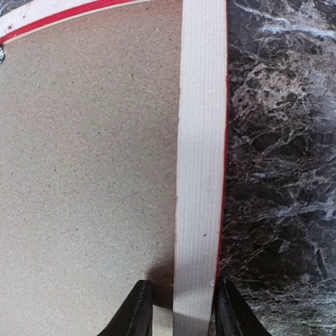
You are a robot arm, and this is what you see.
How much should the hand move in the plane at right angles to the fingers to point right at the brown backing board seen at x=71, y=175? left by 5.4 cm and up by 3.8 cm
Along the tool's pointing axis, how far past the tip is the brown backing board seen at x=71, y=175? about 3.3 cm
